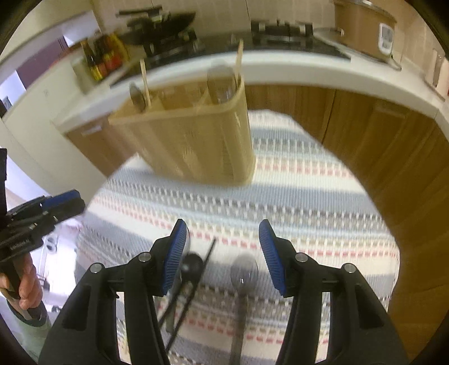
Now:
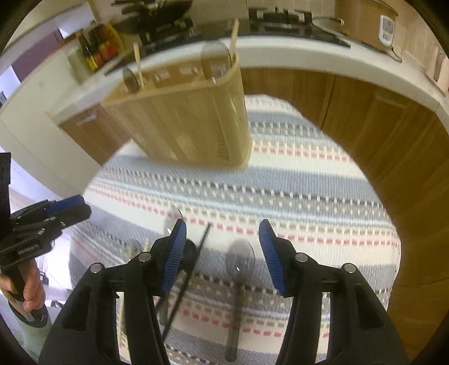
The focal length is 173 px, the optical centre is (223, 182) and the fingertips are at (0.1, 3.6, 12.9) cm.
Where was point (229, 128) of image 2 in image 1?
[234, 149]
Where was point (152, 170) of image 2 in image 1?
[158, 185]
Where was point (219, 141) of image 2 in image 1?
[224, 160]
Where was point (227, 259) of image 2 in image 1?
[231, 272]
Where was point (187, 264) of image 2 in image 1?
[193, 276]
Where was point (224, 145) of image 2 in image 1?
[229, 164]
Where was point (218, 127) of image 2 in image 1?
[224, 148]
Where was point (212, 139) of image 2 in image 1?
[217, 158]
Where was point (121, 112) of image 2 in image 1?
[130, 130]
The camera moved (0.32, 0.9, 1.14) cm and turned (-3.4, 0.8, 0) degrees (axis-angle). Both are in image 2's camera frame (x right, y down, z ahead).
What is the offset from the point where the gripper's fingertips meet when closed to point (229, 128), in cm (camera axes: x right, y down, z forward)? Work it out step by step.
Match in image 1: (234, 149)
Lens distortion: too large to triangulate
Depth by eye ~ 18.1 cm
Right of the camera ~ 0.6 cm
Down from the camera ~ -5.8 cm
Offset = (right, down, depth) - fingertips = (0.6, -5.8, 18.1) - (0.1, 3.6, 12.9) = (0.5, -9.4, 5.2) cm
Between the fingers? no
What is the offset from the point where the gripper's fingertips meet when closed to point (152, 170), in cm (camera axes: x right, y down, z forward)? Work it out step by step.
Match in image 1: (158, 185)
Lens distortion: small
Without the rotation = (158, 185) rotated by (3.4, -0.8, 0) degrees = (155, 175)
Disparity in y = 175 - 170 = 5 px, too small to triangulate
Depth by eye ~ 28.9 cm
Right of the camera ~ -12.6 cm
Down from the camera ~ -2.2 cm
Offset = (right, down, depth) - fingertips = (-12.6, -2.2, 28.9) - (0.1, 3.6, 12.9) = (-12.7, -5.8, 16.0) cm
Between the fingers? no
